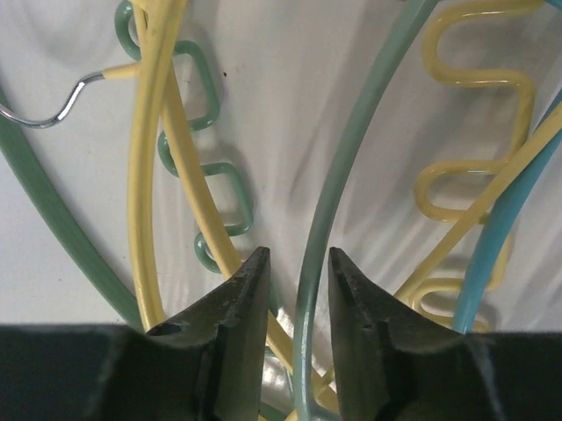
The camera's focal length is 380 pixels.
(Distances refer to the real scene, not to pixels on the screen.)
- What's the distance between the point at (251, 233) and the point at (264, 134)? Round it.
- 5cm.
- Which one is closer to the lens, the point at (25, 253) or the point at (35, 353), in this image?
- The point at (35, 353).
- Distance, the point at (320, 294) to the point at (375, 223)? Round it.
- 4cm.
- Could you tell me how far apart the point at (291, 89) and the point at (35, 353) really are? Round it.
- 12cm.
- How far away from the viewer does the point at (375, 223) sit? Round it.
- 15cm.
